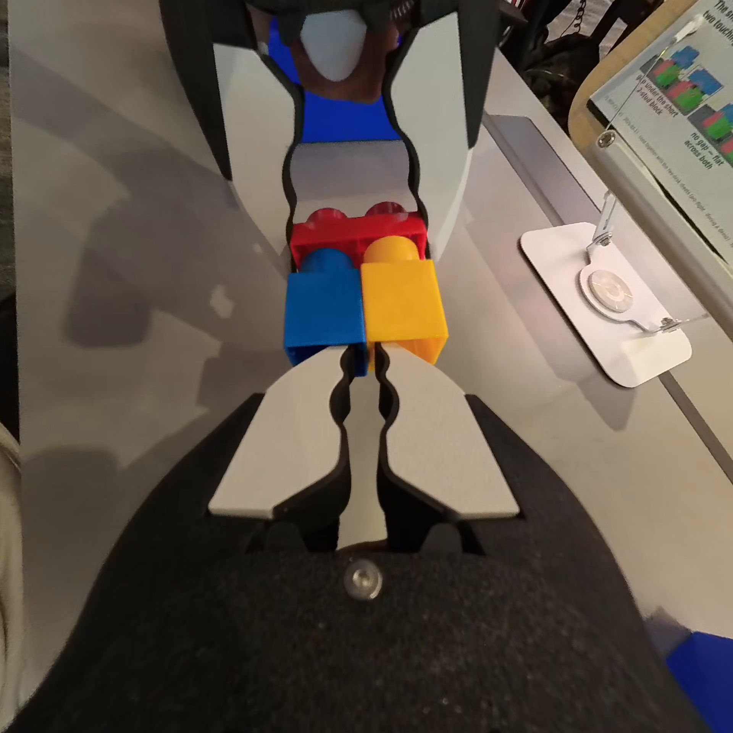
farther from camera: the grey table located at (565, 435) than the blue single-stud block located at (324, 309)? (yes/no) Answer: yes
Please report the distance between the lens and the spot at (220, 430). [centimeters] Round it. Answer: The camera is 8 cm from the spot at (220, 430).
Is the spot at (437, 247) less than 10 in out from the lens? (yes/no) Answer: yes
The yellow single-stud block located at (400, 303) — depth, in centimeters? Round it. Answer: About 12 cm.
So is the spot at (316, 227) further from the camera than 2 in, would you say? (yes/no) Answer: yes
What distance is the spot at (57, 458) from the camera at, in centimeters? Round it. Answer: Around 19 cm.
